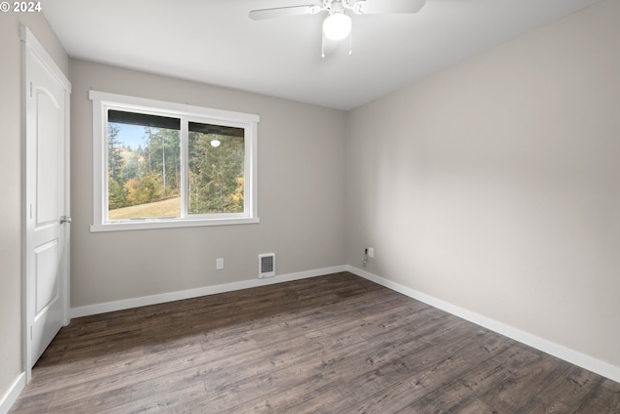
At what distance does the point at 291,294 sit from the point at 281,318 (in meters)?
0.63

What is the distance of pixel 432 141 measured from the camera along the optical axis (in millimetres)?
2979

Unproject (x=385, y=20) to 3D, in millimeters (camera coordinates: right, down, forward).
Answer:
(564, -1402, 2043)

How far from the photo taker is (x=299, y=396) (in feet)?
5.34

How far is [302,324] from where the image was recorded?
2.54 m

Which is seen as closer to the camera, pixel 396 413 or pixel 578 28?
pixel 396 413

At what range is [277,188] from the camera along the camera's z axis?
3693 mm

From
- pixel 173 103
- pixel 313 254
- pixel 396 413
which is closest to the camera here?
pixel 396 413

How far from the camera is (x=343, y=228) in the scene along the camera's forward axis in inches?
168

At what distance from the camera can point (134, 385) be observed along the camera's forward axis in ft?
5.65

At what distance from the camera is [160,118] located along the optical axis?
10.0 feet

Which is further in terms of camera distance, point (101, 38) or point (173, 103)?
point (173, 103)

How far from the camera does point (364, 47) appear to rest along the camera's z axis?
2.41 meters

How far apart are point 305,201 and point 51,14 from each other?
2.96 meters

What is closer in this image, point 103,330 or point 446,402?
point 446,402

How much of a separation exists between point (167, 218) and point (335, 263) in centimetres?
242

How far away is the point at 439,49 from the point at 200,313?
339 centimetres

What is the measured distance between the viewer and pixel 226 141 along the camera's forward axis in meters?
3.44

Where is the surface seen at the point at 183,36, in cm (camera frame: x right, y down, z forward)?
(-105, -141, 225)

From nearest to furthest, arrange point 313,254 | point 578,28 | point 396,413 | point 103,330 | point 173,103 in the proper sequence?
point 396,413
point 578,28
point 103,330
point 173,103
point 313,254

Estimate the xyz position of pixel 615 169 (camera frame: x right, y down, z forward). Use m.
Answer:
(2.02, -0.25, 1.80)

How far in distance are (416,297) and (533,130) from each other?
2.01 metres

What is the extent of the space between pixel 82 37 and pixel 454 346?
395 centimetres
